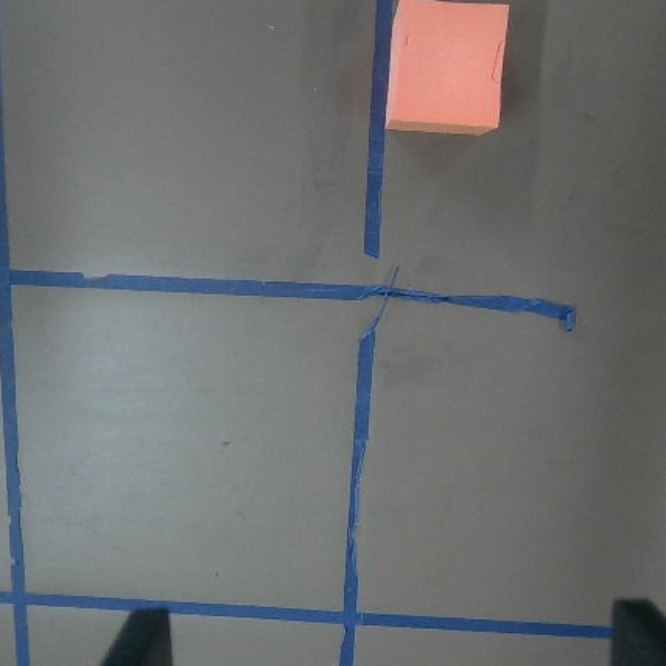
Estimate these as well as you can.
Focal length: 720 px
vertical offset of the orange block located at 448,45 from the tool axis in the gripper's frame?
Shift 20.1 cm up.
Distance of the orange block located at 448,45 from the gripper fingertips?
That's about 32.2 cm.
